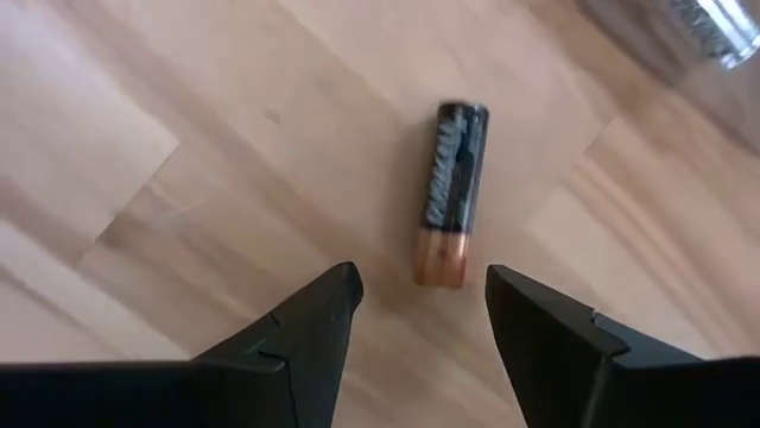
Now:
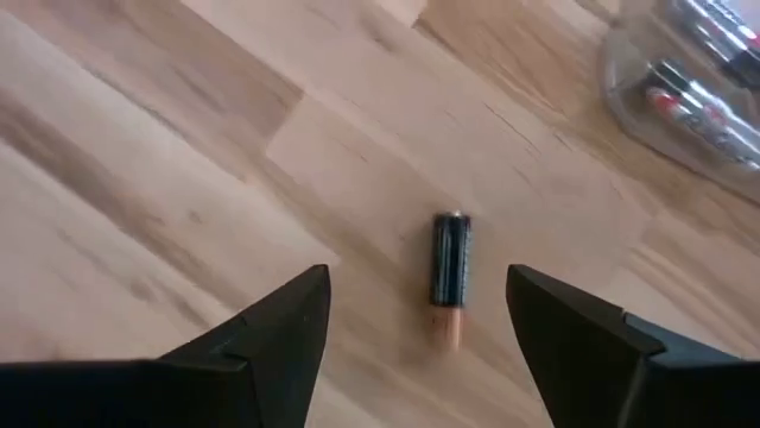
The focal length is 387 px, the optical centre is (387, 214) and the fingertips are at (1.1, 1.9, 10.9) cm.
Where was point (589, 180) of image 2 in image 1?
[534, 67]
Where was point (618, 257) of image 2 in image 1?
[558, 175]
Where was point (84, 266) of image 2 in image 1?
out of view
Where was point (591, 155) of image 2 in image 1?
[541, 32]
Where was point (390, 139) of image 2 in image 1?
out of view
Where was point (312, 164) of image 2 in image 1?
out of view
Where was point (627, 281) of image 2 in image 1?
[565, 207]
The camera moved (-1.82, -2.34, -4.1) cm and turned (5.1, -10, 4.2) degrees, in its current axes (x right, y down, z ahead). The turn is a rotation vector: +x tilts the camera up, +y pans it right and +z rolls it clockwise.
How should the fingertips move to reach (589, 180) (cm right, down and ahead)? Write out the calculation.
Same point in image 1: (534, 67)
Lens distortion: small
With the camera's turn undone = (534, 67) rotated by (-5.1, 10, -4.2) degrees = (600, 82)
Shift in y = 82 - 180 = -98 px
Pixels from centre = 82 - 214 = -132 px
Depth = (focal length * move down - pixels from centre * move ahead) / shift = (387 * (-2.34) - (-132) * (-4.1)) / (-98) = (-905.58 - 541.2) / (-98) = -1446.78 / (-98) = 14.8 cm
Right of the camera = (x - centre x) * depth / focal length = (589 - 387) * 14.8 / 387 = 7.7 cm
Down from the camera = (y - centre y) * depth / focal length = (180 - 214) * 14.8 / 387 = -1.3 cm
From the fingertips = (right, down, depth) - fingertips = (7.7, -1.3, 14.8) - (1.1, 1.9, 10.9) = (6.6, -3.2, 3.9) cm
Between the fingers? no
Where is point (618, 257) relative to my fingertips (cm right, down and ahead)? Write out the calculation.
Same point in image 1: (558, 175)
Lens distortion: small
With the camera's turn undone = (558, 175) rotated by (-5.1, 10, -4.2) degrees = (642, 191)
Shift in y = 191 - 257 = -66 px
Pixels from centre = 191 - 214 = -23 px
Depth = (focal length * move down - pixels from centre * move ahead) / shift = (387 * (-2.34) - (-23) * (-4.1)) / (-66) = (-905.58 - 94.3) / (-66) = -999.88 / (-66) = 15.1 cm
Right of the camera = (x - centre x) * depth / focal length = (618 - 387) * 15.1 / 387 = 9.0 cm
Down from the camera = (y - centre y) * depth / focal length = (257 - 214) * 15.1 / 387 = 1.7 cm
From the fingertips = (right, down, depth) - fingertips = (9.0, 1.7, 15.1) - (1.1, 1.9, 10.9) = (7.9, -0.2, 4.2) cm
Between the fingers? no
